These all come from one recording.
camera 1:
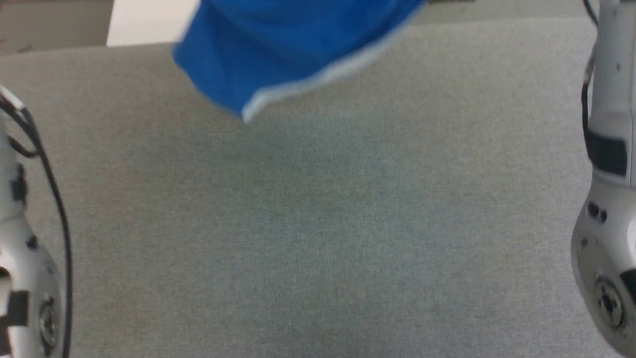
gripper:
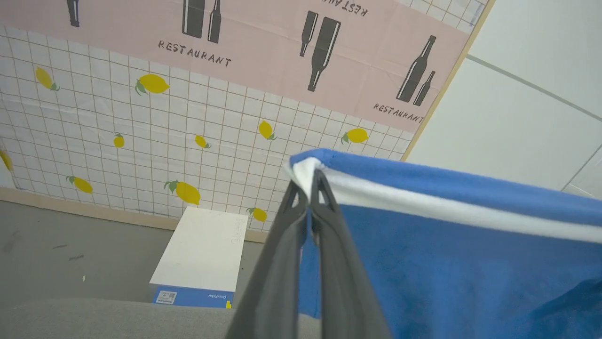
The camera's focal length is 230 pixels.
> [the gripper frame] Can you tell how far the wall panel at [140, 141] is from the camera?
Along the camera's viewing axis, the wall panel at [140, 141] is 66.0 cm out.
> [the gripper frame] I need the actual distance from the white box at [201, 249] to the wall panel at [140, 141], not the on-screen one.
As the crow flies, the white box at [201, 249] to the wall panel at [140, 141] is 36.6 cm.
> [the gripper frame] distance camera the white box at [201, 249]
The white box at [201, 249] is at a depth of 68.4 cm.
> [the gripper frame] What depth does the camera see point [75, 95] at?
From where the picture was taken, point [75, 95] is about 57.8 cm away.
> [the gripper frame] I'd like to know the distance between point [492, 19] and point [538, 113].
A straight line from point [492, 19] to point [538, 113] would be 50.3 cm long.
